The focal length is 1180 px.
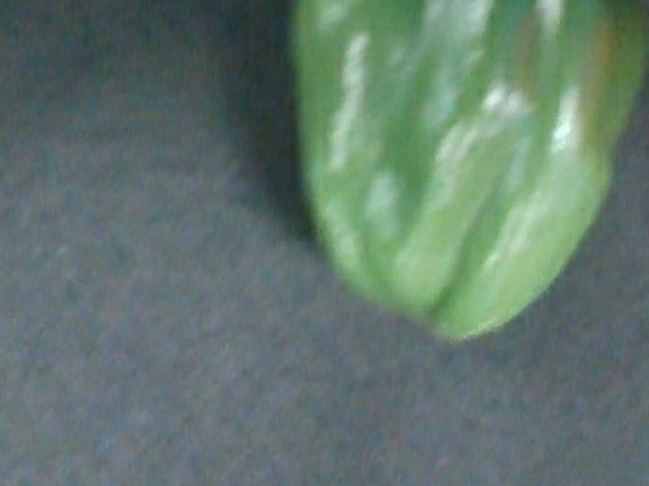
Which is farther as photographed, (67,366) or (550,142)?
(67,366)

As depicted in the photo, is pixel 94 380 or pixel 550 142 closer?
pixel 550 142

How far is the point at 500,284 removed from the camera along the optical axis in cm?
15.7

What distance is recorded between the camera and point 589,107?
14.6 centimetres

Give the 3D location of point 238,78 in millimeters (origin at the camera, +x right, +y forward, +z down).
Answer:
(-14, 189, -26)

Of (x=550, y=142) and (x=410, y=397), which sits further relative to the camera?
(x=410, y=397)

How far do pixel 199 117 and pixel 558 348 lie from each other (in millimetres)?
69

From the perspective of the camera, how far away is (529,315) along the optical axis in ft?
0.620

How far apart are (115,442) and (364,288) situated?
0.055 metres

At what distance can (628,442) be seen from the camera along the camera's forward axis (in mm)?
190

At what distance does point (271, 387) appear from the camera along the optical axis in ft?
0.632

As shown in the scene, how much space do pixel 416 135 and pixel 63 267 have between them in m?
0.072

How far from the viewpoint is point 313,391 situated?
0.192 metres

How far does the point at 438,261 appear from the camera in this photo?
0.513ft

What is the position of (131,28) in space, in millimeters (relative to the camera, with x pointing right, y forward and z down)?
(-31, 190, -35)

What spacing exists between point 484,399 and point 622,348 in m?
0.023

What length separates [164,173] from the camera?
7.53 inches

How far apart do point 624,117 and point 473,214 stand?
2.5 cm

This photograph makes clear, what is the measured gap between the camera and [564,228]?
154 millimetres

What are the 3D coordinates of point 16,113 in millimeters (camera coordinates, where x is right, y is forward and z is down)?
(-50, 192, -21)
